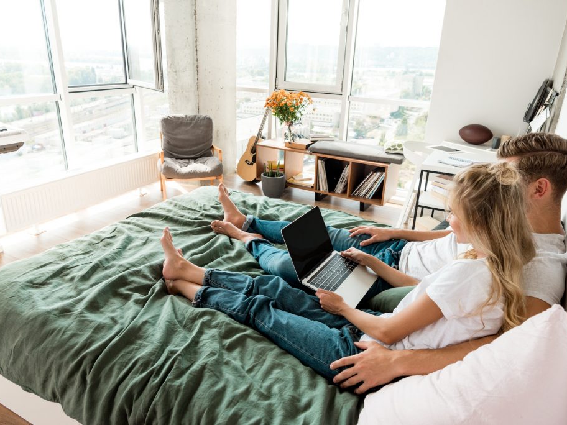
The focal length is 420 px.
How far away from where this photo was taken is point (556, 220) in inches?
54.2

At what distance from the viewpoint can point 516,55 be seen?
3425mm

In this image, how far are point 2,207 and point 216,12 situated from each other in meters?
2.84

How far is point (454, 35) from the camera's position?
3.60 meters

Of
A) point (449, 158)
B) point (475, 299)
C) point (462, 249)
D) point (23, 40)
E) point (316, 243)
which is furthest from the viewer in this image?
point (23, 40)

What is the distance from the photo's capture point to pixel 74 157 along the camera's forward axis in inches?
156

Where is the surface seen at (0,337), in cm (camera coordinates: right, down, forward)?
(-98, 43, 144)

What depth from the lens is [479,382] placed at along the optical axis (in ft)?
3.01

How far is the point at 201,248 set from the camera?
1967mm

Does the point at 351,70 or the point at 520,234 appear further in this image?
the point at 351,70

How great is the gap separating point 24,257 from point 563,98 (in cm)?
370

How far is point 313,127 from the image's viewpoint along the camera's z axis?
4767 millimetres

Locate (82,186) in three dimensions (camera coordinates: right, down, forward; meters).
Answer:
(-1.78, -0.23, 3.71)

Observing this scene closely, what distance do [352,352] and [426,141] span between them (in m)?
2.95

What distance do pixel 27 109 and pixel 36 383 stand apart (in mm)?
2983

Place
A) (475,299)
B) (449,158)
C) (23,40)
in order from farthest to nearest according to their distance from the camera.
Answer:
(23,40) > (449,158) > (475,299)

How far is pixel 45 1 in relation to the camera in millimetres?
3517

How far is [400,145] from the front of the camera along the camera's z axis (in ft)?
13.1

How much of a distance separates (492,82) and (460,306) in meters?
3.04

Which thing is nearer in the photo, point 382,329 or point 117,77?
point 382,329

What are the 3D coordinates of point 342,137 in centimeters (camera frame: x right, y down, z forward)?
(65, -82, 466)

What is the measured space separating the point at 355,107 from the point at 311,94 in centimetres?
52

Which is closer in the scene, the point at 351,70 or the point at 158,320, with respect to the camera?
the point at 158,320
